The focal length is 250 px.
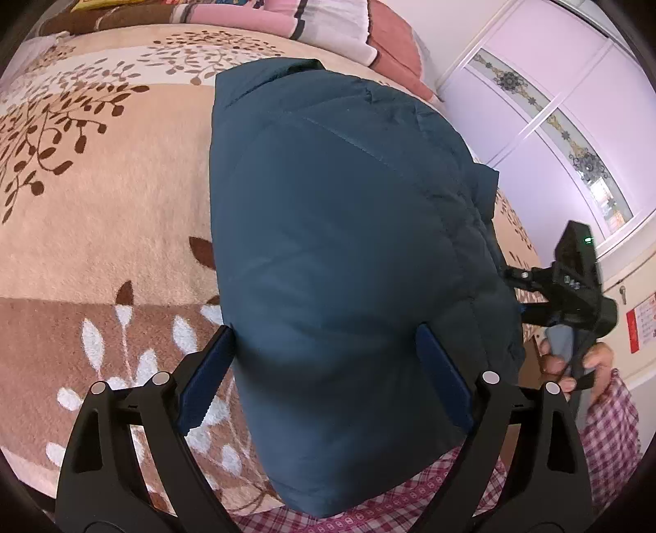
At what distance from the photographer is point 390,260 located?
109 millimetres

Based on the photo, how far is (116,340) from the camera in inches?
4.50

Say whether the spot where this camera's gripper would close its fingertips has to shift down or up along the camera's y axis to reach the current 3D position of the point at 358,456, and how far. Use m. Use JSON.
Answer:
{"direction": "down", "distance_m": 0.053}

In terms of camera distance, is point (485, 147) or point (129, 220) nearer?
point (129, 220)

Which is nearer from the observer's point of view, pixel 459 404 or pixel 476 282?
pixel 459 404

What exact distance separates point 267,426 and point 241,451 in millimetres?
53

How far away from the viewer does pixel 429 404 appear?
3.83 inches

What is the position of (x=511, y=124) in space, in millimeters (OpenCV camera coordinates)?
(1220, -894, 1090)

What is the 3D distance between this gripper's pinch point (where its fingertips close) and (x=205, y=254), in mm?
103

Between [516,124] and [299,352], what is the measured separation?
1827 mm

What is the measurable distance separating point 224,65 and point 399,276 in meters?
0.467

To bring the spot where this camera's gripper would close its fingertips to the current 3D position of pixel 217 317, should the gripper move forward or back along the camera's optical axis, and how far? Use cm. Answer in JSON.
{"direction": "forward", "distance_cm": 2.5}

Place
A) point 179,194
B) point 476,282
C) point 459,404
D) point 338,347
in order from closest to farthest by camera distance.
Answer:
point 459,404 → point 338,347 → point 476,282 → point 179,194

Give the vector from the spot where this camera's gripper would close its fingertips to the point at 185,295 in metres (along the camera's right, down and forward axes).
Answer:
(-0.093, -0.013, 0.019)

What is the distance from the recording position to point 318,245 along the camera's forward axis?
0.367 ft

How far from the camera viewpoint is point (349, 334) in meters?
0.103

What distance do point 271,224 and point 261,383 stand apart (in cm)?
7.7

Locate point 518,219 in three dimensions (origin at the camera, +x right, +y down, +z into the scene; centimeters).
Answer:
(69.5, -15.2, 68.6)

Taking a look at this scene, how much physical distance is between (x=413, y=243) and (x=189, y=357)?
0.110 meters

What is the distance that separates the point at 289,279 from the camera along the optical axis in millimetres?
111

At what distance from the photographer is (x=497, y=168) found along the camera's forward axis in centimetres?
124.6

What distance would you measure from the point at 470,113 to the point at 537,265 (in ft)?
4.452

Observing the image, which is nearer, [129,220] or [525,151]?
[129,220]

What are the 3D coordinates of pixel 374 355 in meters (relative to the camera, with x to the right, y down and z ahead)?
(0.022, 0.040, 0.102)

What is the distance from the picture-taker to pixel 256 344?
111mm

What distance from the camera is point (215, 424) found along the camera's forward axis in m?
0.125

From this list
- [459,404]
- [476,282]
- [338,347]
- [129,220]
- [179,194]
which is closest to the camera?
[459,404]
